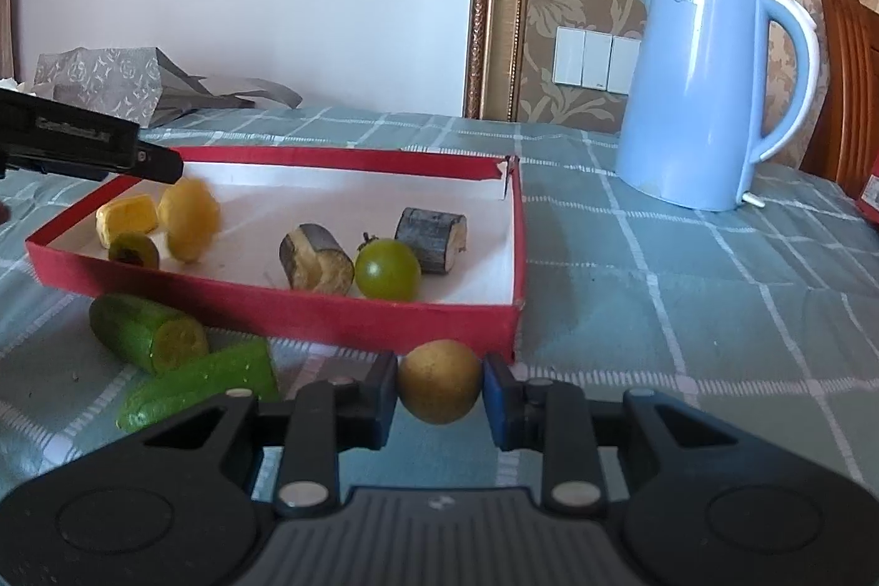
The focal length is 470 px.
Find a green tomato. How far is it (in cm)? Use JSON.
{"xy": [387, 269], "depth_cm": 23.3}
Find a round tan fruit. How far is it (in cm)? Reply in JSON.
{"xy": [439, 382], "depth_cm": 12.4}
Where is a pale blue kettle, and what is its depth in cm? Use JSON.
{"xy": [698, 97], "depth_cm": 37.8}
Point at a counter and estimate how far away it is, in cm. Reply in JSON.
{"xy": [705, 290], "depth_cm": 27.8}
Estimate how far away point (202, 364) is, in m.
0.16
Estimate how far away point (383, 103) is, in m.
0.82
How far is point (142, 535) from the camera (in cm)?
4.1
